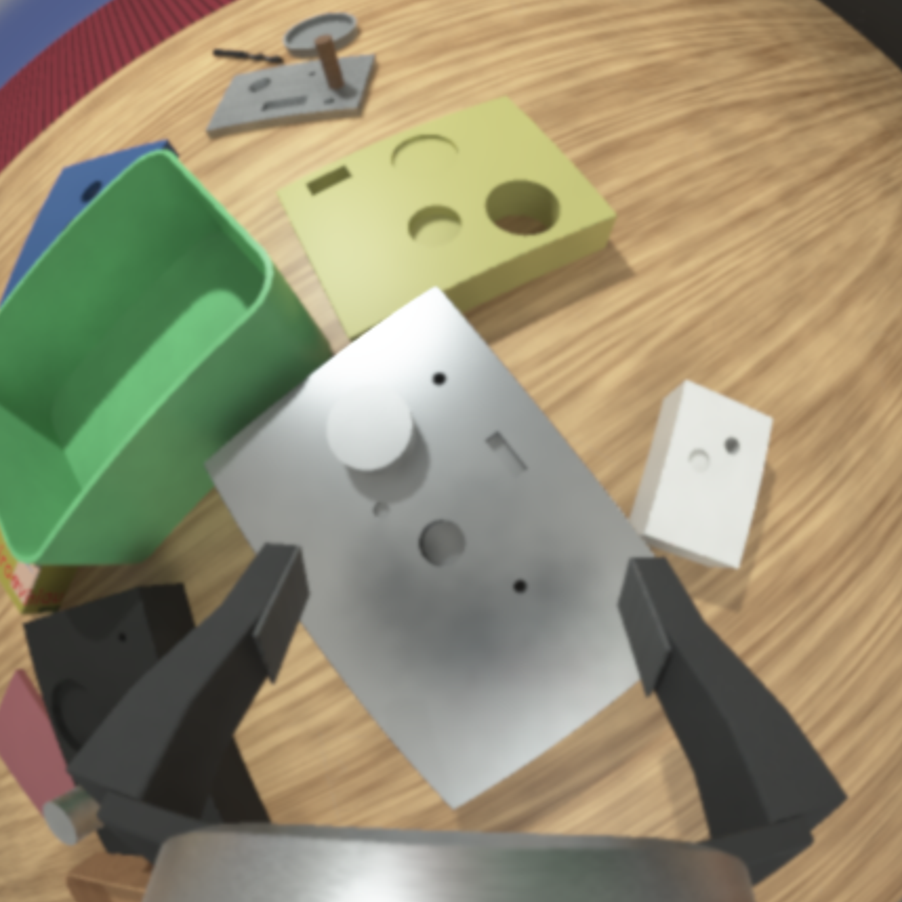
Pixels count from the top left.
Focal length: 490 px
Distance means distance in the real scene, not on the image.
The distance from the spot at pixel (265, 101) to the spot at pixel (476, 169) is 20 cm.
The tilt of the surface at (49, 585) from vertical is 0 deg.
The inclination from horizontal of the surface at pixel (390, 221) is 0 deg.
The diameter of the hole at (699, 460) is 1 cm.
